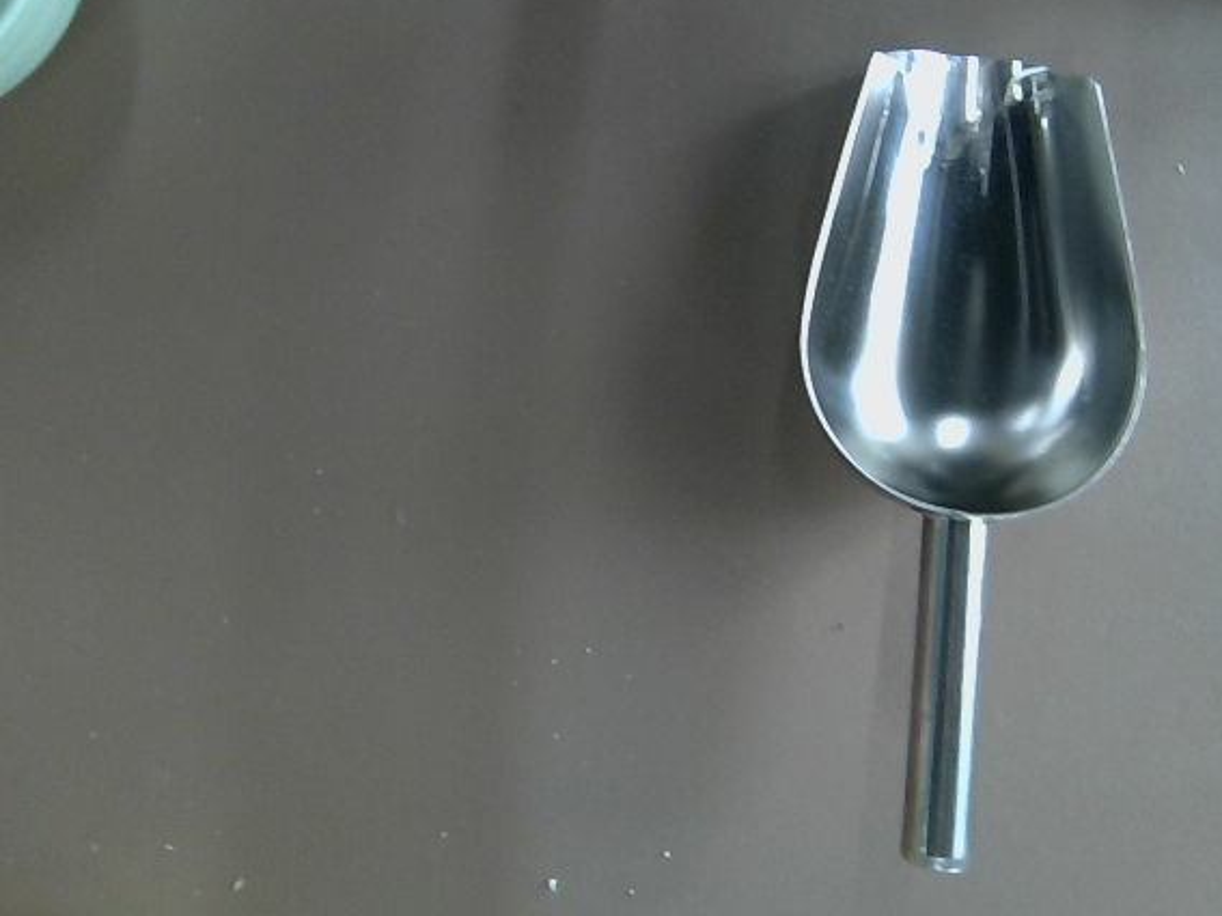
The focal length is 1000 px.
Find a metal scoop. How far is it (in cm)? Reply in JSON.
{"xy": [975, 343], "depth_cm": 29.7}
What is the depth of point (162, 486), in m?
0.31
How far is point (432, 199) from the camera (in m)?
0.31
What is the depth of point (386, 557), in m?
0.31
